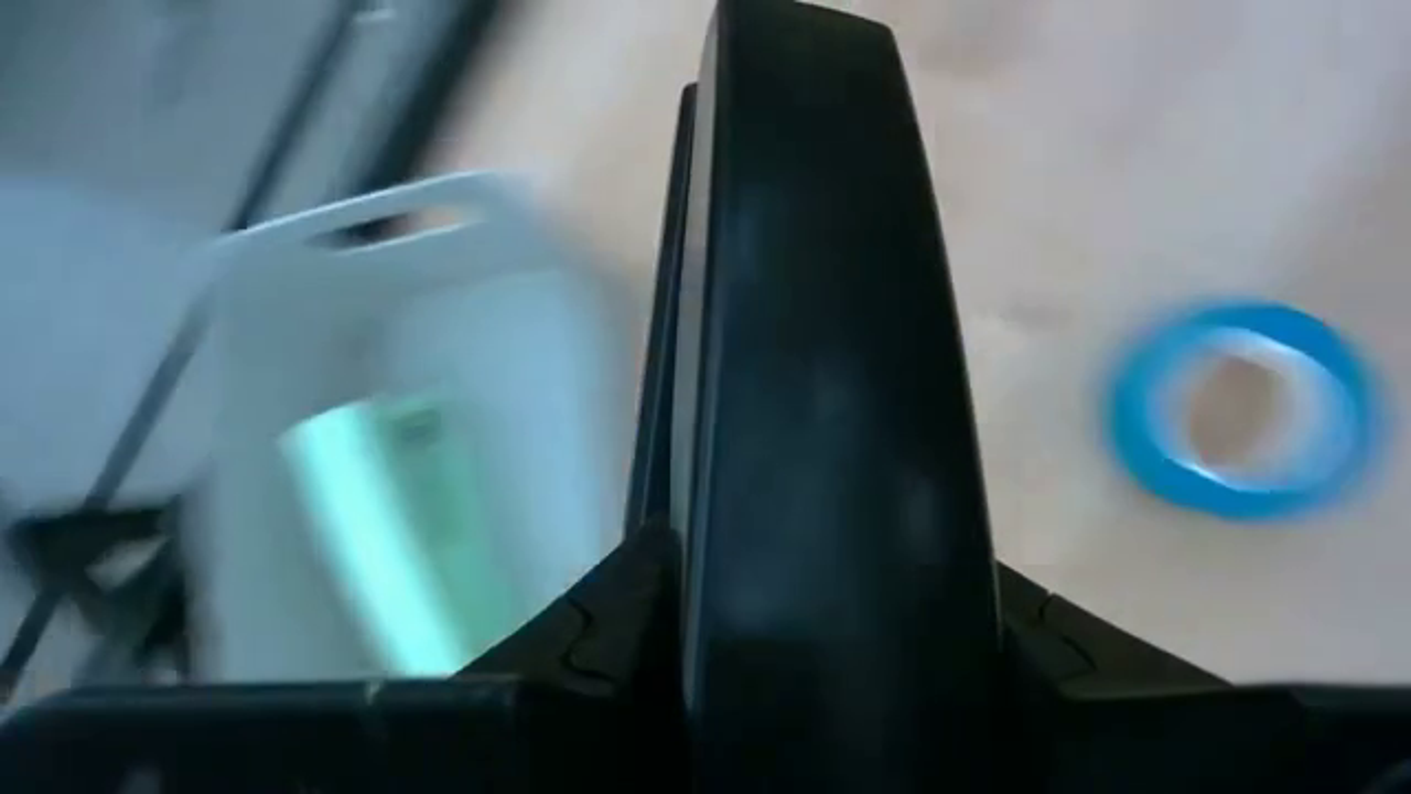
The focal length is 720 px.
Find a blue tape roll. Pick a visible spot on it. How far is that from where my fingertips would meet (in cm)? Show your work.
Where the fingertips would meet: at (777, 529), depth ≈ 11.0 cm
Blue tape roll: at (1251, 499), depth ≈ 19.8 cm
Ahead = object depth - fingertip depth = 19.8 - 11.0 = 8.8 cm
Right of the fingertips ≈ 14.1 cm
Down from the fingertips ≈ 0.7 cm
Distance = √(ahead² + right² + down²) = √(8.8² + 14.1² + 0.7²) = 16.6 cm
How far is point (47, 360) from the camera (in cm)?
41.8
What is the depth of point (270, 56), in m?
0.371
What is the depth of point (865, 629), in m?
0.064
